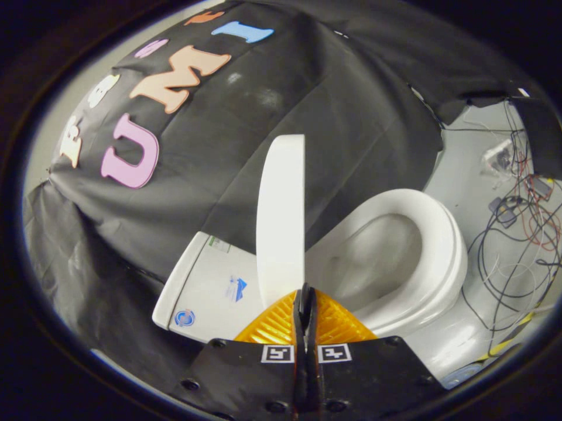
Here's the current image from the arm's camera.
Compute the depth of the spot at pixel (343, 141) in camera coordinates. (Unit: meters)
0.654 meters

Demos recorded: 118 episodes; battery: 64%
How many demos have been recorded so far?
118 episodes

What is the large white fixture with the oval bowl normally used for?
Going to the bathroom

Need depth of the raised toilet lid at (280, 219) from the camera. (Unit: meters)
0.140 meters

Find the distance between the spot at pixel (417, 93) and the camera. (Unit: meters)
0.628 meters

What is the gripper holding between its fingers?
Nothing

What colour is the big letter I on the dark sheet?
Blue

How far is the spot at pixel (209, 195) from me, looking through this camera in meters?
0.656 meters

